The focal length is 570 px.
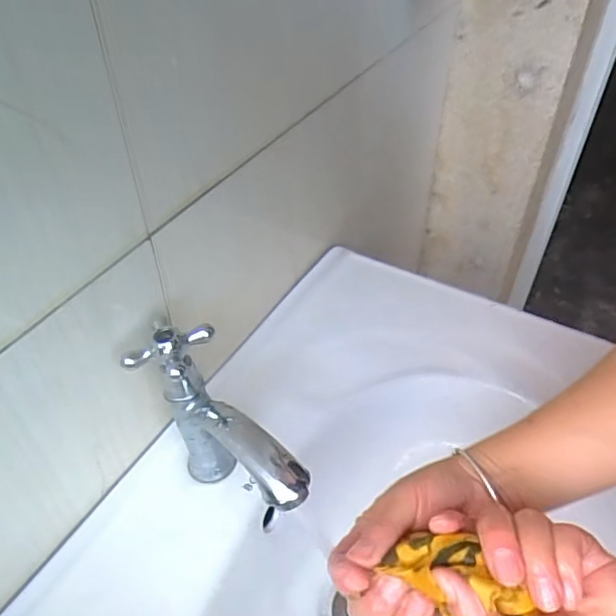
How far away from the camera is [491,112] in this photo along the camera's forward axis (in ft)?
2.52

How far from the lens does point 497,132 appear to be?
0.78 meters

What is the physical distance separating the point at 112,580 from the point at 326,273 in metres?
0.34

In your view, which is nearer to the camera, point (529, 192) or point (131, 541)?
point (131, 541)

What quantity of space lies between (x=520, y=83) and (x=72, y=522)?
0.70m

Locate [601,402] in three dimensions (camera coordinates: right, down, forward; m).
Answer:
(0.171, 0.055, 0.331)

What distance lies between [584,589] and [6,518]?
1.093 ft

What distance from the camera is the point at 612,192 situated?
5.441ft

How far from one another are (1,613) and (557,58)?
77.3cm

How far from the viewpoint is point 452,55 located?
74.8 cm

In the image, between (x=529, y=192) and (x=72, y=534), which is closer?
(x=72, y=534)

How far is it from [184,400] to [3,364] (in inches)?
4.68

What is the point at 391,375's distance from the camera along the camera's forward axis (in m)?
0.52

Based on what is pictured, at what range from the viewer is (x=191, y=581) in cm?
39.5

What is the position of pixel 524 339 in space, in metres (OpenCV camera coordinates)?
(0.205, 0.030, 0.536)

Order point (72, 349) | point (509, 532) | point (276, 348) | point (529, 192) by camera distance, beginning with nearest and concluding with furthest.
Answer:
point (509, 532)
point (72, 349)
point (276, 348)
point (529, 192)

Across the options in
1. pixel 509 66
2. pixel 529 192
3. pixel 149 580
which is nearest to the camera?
pixel 149 580

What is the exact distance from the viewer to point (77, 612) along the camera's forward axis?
14.89 inches

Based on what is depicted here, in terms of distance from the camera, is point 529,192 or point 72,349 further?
point 529,192

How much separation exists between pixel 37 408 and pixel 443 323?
370 mm

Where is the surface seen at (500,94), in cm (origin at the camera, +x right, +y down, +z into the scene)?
(25.4, -28.2, 74.8)

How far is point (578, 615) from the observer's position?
27.4 cm

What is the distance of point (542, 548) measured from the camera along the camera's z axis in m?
0.28
